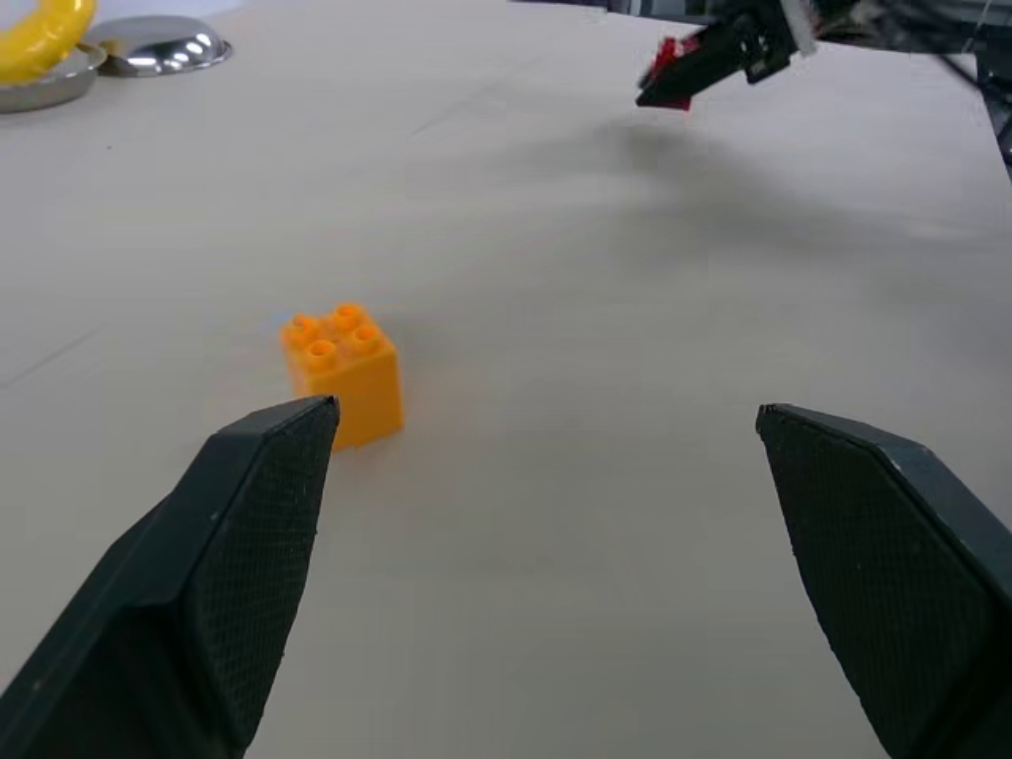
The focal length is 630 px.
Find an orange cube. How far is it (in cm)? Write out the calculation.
Location: (339, 354)
Opposite edges: (330, 311), (363, 443)
Apparent size = sqrt((363 - 330)^2 + (443 - 311)^2) = 136 px
Actual size ≈ 4.9 cm
Depth = focal length * actual size / apparent size = 630 * 4.9 / 136 = 22.7 cm
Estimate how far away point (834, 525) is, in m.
0.079
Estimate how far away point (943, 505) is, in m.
0.065
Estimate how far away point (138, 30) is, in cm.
55.3
